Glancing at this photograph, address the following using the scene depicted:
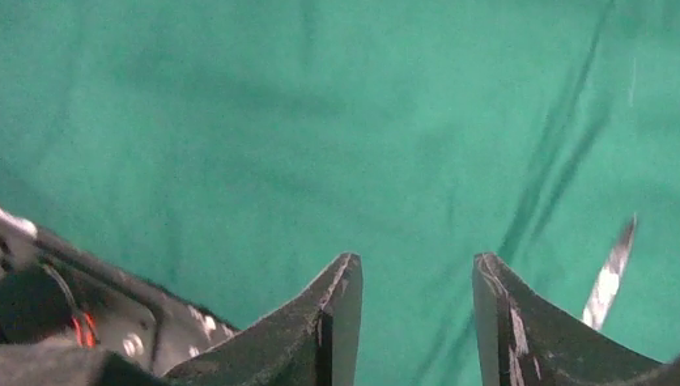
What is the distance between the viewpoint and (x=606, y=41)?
0.253 m

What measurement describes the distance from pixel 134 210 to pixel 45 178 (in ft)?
0.278

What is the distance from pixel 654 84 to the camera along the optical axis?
24.9 centimetres

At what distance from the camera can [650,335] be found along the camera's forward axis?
0.286 m

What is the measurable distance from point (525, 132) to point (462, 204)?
0.055 m

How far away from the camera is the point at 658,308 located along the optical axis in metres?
0.280

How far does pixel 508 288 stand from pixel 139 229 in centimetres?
37.1

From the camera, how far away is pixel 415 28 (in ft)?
0.968

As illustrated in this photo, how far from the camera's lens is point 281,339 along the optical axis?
3.49 inches

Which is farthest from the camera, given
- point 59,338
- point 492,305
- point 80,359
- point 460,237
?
point 59,338

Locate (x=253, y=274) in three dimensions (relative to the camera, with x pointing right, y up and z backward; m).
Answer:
(-0.057, -0.055, -0.400)

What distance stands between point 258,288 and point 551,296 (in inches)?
7.76

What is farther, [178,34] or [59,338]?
[59,338]

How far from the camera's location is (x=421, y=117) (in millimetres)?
309

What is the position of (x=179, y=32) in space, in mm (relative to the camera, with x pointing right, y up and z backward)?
(-98, 100, -365)

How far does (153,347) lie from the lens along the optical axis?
45.8 centimetres

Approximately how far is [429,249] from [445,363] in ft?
0.251

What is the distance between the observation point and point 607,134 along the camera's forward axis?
0.872 ft

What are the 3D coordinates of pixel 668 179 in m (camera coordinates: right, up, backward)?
(0.162, 0.006, -0.259)

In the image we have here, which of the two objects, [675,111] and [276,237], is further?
[276,237]

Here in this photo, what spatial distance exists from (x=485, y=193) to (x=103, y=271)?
12.22 inches

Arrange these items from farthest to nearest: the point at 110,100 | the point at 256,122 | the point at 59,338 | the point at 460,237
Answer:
the point at 59,338
the point at 110,100
the point at 256,122
the point at 460,237

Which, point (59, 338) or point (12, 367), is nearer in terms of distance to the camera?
point (12, 367)
